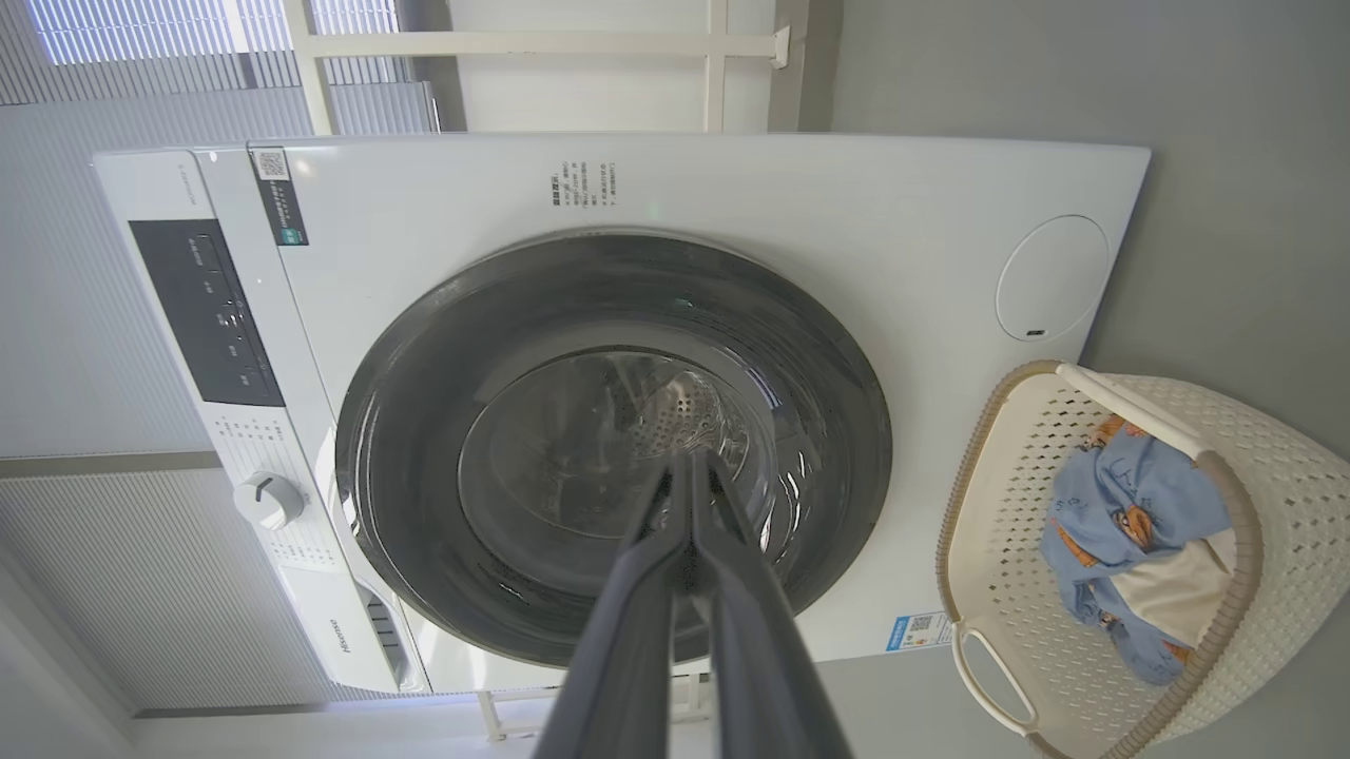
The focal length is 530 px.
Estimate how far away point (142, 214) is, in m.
0.343
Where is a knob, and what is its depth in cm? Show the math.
Location: (269, 499)
Edges: (250, 475), (286, 526)
Apparent size = sqrt((286 - 250)^2 + (526 - 475)^2) = 62 px
True size: about 5.2 cm
Distance from the camera = focal length * true size / apparent size = 530 * 5.2 / 62 = 44.5 cm
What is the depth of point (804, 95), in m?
1.016
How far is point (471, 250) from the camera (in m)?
0.375
